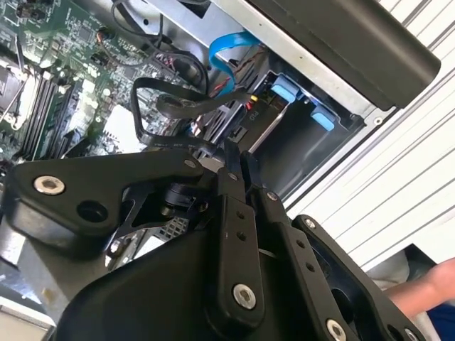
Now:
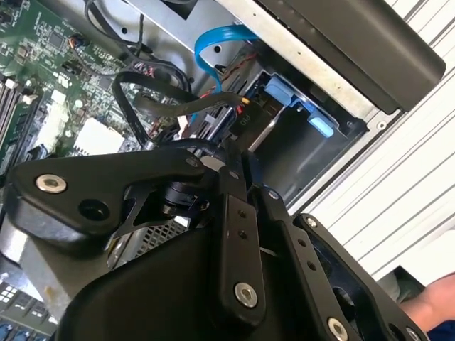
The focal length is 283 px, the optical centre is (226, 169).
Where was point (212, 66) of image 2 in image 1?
[227, 60]
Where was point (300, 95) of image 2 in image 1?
[304, 92]
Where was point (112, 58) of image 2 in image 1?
[135, 49]
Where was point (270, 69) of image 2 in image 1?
[277, 68]
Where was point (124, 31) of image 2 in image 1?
[146, 22]
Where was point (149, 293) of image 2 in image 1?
on the gripper
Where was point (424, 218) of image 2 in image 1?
[436, 200]
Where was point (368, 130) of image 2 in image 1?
[365, 125]
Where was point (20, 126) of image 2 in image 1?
[56, 114]
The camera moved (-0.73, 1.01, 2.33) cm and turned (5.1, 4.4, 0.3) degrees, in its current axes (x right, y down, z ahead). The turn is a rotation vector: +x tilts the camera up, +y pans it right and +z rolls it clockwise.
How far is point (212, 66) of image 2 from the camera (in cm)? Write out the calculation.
Match in image 1: (227, 60)
Lens distortion: small
Without the rotation = (227, 60) rotated by (-5.1, -4.4, -0.3) degrees = (205, 88)
Shift in y = 88 − 66 = 22 px
Pixels from centre = 88 − 169 = -81 px
Depth = (focal length × move down − pixels from centre × move ahead) ÷ shift = (283 × 1.01 − (-81) × 2.33) ÷ 22 = (285.83 − (-188.73)) ÷ 22 = 474.56 ÷ 22 = 21.6 cm
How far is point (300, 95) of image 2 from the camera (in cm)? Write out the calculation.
Match in image 1: (304, 92)
Lens distortion: small
Without the rotation = (304, 92) rotated by (-5.1, -4.4, -0.3) degrees = (279, 119)
Shift in y = 119 − 95 = 24 px
Pixels from centre = 119 − 169 = -50 px
Depth = (focal length × move down − pixels from centre × move ahead) ÷ shift = (283 × 1.01 − (-50) × 2.33) ÷ 24 = (285.83 − (-116.5)) ÷ 24 = 402.33 ÷ 24 = 16.8 cm
